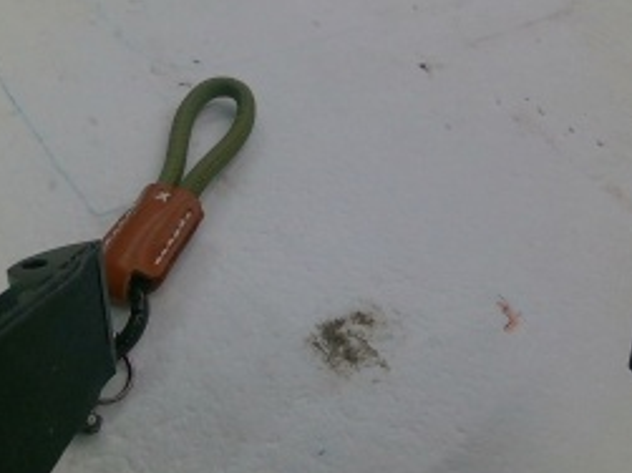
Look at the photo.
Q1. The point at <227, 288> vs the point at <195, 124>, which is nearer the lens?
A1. point at <227, 288>

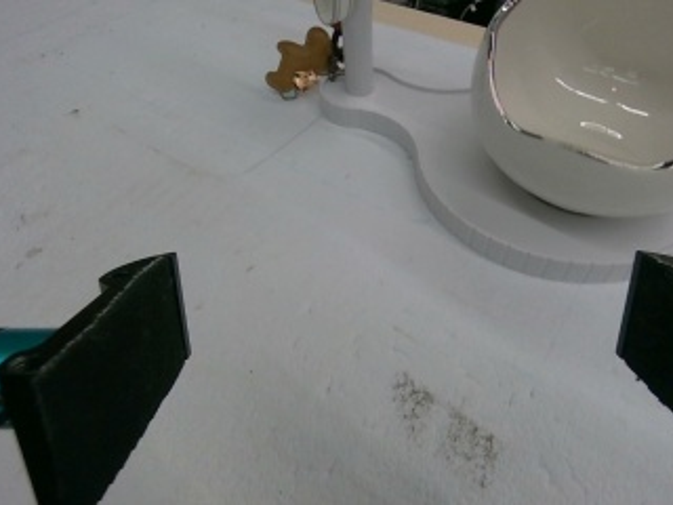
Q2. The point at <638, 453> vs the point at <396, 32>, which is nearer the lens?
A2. point at <638, 453>

